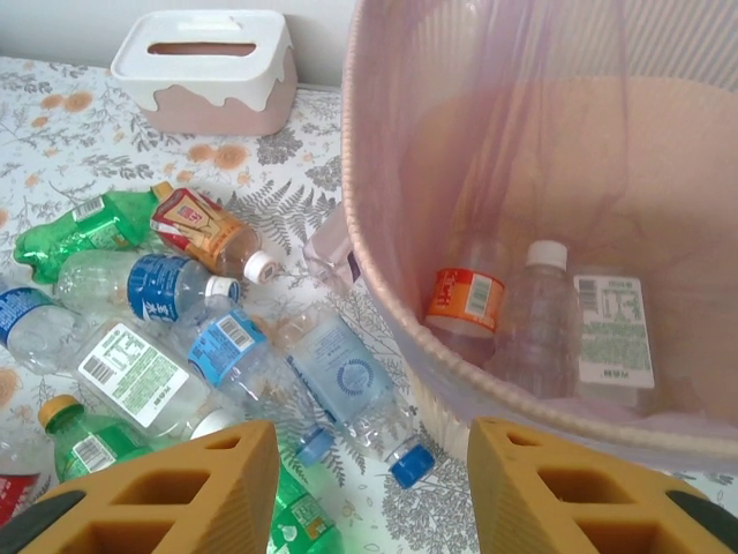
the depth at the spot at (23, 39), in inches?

~28.1 in

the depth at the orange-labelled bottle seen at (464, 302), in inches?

~14.0 in

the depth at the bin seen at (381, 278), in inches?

~4.4 in

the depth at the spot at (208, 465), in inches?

~2.8 in

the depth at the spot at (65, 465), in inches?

~13.5 in

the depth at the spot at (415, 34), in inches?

~8.9 in

